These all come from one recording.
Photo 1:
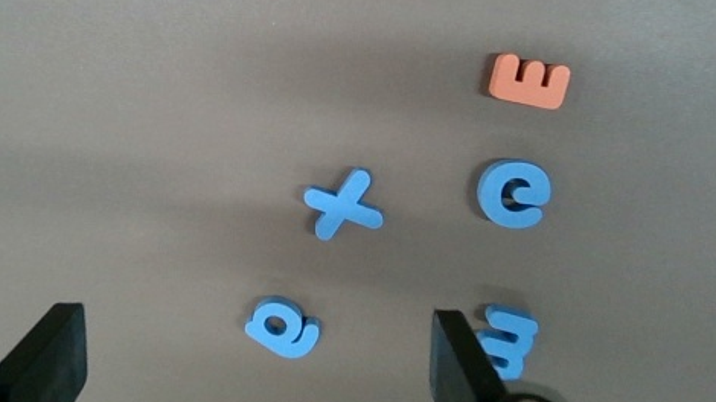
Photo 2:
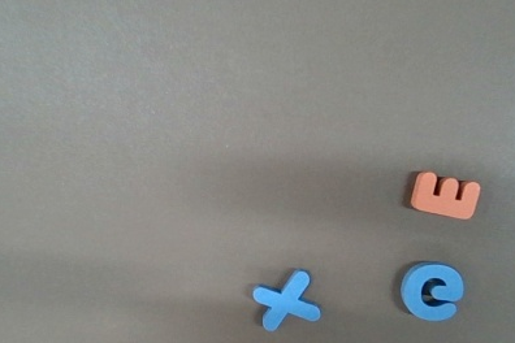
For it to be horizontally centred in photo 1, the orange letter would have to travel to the left.
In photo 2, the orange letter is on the right.
